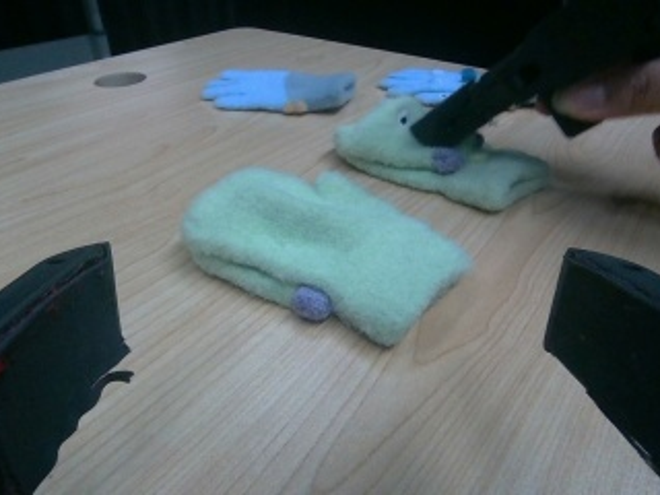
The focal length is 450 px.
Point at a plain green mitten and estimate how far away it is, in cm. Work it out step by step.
Position in the image: (314, 244)
Opposite edges: (205, 191), (433, 298)
Size in the image = √((433 - 205)² + (298 - 191)²) = 252 px
Real size ≈ 10.7 cm
Distance = focal length × real size / size in the image = 450 × 10.7 / 252 = 19.1 cm
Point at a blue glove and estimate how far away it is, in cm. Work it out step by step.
Position in the image: (285, 91)
Opposite edges: (203, 91), (353, 91)
Size in the image = 353 - 203 = 150 px
Real size ≈ 12.8 cm
Distance = focal length × real size / size in the image = 450 × 12.8 / 150 = 38.4 cm
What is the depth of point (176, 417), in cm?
14.3
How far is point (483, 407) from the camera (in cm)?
14.4
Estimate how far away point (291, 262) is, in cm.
17.8
